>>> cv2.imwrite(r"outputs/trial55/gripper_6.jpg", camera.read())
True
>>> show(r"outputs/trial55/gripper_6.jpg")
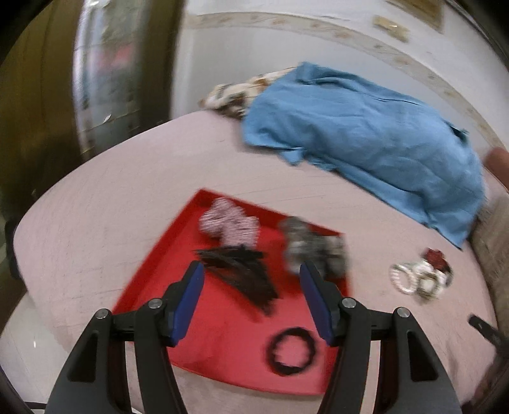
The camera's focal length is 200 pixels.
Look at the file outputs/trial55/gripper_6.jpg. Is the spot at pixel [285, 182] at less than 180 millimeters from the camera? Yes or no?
no
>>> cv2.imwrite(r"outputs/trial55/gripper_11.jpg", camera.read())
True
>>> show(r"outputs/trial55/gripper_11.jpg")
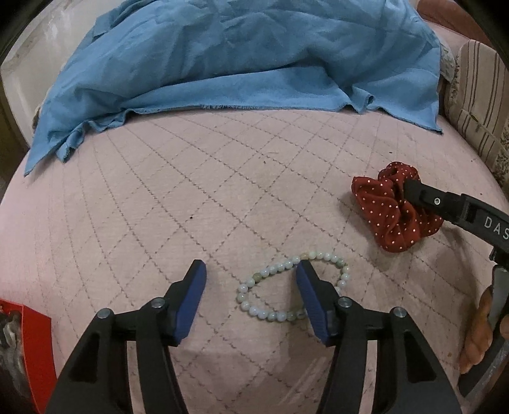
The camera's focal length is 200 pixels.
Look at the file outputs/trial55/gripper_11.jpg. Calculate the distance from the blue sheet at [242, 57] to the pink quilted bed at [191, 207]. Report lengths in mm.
257 millimeters
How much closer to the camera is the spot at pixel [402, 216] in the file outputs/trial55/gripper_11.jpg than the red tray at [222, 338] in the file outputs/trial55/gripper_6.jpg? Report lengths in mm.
60 millimeters
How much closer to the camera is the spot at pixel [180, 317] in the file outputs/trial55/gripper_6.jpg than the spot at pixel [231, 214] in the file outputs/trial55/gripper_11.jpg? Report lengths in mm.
73 millimeters
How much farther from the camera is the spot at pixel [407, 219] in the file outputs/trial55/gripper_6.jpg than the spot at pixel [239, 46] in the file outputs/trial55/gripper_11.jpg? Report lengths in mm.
235 millimeters
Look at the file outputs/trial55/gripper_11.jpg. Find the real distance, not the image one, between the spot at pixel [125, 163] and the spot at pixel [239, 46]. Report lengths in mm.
240 millimeters
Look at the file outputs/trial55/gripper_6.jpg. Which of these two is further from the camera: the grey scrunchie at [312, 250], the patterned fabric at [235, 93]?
the patterned fabric
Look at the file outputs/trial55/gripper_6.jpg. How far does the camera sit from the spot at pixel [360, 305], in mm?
70 millimeters
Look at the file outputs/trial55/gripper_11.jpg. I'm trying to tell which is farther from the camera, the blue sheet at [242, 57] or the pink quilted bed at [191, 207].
the blue sheet
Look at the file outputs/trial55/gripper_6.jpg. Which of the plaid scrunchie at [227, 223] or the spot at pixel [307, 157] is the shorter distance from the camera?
the plaid scrunchie at [227, 223]
